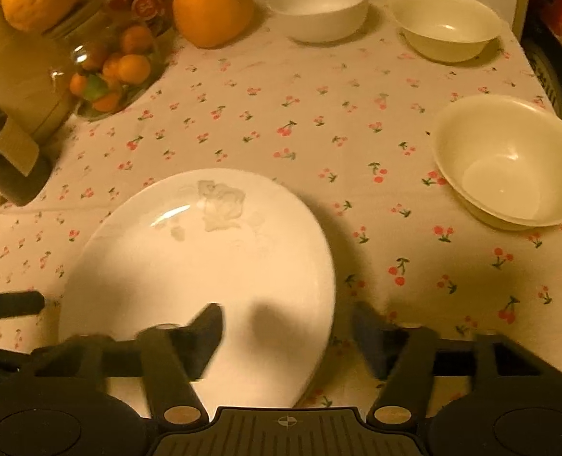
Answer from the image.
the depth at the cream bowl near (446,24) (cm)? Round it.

31

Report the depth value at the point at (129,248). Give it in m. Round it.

0.23

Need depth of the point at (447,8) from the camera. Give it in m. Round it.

0.30

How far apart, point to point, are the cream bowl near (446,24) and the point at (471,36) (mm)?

32

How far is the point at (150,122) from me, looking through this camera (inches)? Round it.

13

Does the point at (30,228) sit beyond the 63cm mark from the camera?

No

